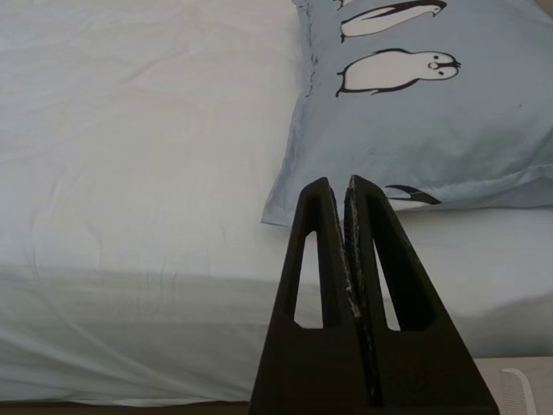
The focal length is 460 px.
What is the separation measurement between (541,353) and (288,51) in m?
0.577

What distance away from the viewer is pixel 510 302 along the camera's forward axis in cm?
45.5

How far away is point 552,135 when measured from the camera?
386mm

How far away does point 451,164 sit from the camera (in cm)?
40.0

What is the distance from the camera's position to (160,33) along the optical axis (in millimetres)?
837

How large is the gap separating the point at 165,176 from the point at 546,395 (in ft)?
1.482

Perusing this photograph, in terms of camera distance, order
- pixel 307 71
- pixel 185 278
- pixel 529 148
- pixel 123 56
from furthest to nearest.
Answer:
pixel 123 56 > pixel 307 71 > pixel 185 278 > pixel 529 148

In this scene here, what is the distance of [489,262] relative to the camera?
0.461 metres

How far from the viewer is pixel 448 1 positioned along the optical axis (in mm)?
499

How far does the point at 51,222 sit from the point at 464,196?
0.419 m

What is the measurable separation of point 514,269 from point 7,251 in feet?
1.705

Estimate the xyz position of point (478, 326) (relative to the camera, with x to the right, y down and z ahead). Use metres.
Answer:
(0.210, 0.124, 0.463)

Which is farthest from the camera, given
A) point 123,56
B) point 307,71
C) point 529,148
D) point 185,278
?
point 123,56

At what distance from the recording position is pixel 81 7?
3.069 ft

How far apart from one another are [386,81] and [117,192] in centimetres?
31.3

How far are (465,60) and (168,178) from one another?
339 millimetres

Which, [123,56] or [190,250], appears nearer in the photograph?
[190,250]

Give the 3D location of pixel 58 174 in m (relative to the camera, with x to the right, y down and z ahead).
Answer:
(-0.250, -0.038, 0.546)

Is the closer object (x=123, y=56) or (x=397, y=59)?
(x=397, y=59)

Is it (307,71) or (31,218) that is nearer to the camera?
(31,218)

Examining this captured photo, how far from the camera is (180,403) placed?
58.0 cm

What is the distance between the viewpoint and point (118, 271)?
0.471m

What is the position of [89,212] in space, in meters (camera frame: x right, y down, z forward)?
(-0.200, 0.005, 0.508)
